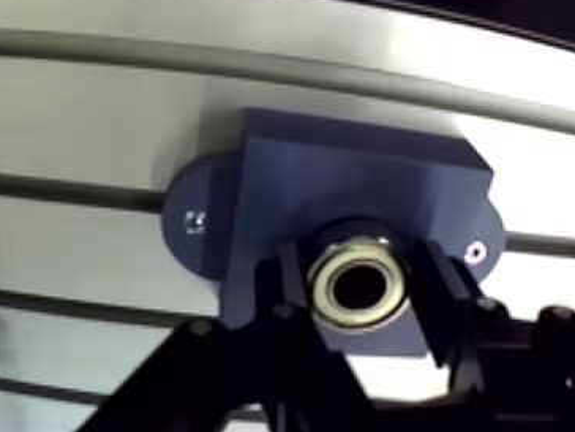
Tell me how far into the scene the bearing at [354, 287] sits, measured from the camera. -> 17.9 cm.
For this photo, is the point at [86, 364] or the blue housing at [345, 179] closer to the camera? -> The blue housing at [345, 179].
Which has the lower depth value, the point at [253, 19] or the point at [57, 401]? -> The point at [253, 19].
